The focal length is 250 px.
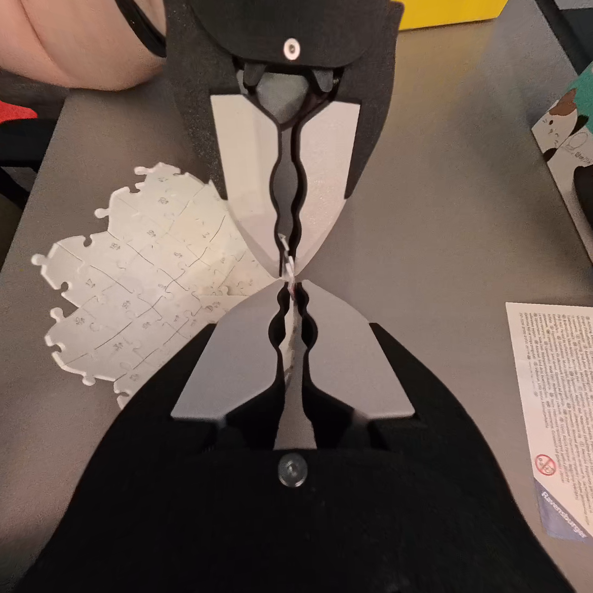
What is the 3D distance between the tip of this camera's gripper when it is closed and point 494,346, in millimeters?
162

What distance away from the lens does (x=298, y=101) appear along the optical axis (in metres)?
0.124

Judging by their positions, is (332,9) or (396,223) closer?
(332,9)

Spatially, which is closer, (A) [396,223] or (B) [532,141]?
(A) [396,223]

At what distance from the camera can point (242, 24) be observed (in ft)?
0.288

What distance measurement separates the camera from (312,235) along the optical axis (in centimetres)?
13.9

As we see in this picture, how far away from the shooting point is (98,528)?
0.043 meters

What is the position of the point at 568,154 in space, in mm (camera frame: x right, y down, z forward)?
(238, -124, 218)

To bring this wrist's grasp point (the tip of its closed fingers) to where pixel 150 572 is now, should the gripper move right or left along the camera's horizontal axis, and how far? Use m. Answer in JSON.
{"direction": "left", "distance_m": 0.021}

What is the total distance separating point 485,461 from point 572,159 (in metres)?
0.298

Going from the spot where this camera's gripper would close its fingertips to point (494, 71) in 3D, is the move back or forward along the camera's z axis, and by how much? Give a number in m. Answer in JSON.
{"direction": "forward", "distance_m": 0.136}

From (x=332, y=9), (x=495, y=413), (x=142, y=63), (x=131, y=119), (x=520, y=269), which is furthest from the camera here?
(x=131, y=119)

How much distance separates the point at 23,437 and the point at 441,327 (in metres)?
0.313

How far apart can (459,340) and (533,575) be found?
172 millimetres

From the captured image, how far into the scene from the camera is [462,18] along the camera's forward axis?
0.981ft

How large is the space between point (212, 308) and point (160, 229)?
6.3cm

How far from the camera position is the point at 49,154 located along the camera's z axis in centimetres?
25.8

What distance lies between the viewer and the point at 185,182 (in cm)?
15.8

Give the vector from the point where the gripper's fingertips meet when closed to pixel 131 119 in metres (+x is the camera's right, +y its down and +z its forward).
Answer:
(-0.178, -0.186, 0.126)

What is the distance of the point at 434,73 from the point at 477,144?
109 millimetres

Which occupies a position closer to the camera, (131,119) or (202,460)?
(202,460)

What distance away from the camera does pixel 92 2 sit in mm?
206

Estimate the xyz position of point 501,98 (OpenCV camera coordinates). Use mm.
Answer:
(220, -213, 268)

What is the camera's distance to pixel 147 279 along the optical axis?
16.9 cm

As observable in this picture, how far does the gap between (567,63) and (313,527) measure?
492 mm

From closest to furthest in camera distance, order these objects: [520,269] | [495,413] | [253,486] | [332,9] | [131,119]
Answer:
[253,486] → [332,9] → [495,413] → [520,269] → [131,119]

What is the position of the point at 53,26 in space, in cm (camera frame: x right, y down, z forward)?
(-21.8, -24.2, 22.3)
